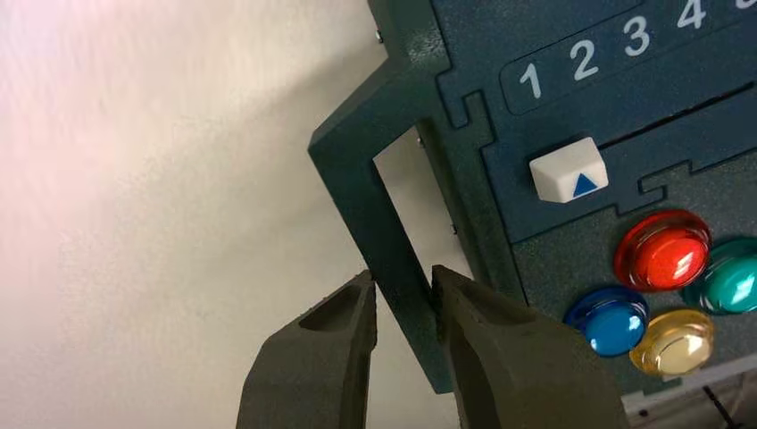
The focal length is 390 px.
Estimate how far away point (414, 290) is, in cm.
13.2
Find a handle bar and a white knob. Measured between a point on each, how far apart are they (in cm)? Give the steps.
Handle bar: pixel (393, 240), depth ≈ 12.5 cm
White knob: pixel (568, 170), depth ≈ 11.2 cm
Difference in the image plane ≈ 5.5 cm
Depth difference = 12.5 - 11.2 = 1.3 cm
Total distance = √(difference in the image plane² + depth difference²) = √(5.5² + 1.3²) = 5.7 cm
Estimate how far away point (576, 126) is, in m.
0.12
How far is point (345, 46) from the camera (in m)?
0.18
